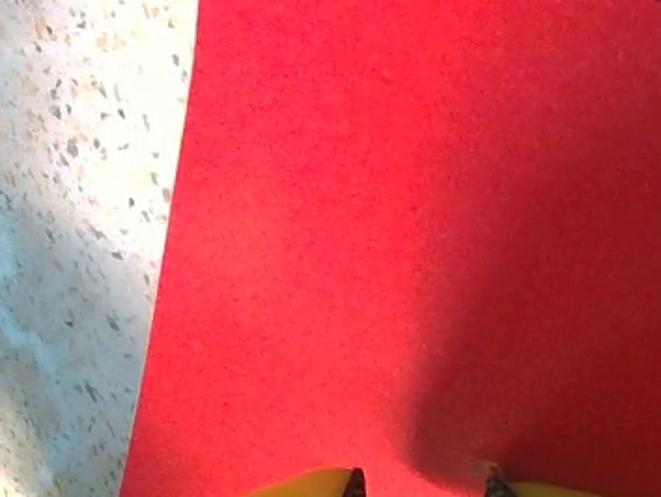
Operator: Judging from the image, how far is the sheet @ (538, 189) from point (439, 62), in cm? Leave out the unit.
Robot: 1.7
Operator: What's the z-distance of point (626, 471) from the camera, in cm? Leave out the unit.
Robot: 7.5
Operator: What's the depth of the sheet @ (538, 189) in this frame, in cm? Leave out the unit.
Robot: 7.2
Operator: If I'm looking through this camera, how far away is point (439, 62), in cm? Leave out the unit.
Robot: 7.6
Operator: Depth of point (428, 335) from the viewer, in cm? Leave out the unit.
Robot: 8.9
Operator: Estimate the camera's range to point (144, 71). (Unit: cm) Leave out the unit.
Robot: 11.5
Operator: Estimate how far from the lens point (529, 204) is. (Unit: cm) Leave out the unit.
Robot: 7.3
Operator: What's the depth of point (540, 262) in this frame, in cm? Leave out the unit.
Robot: 7.5
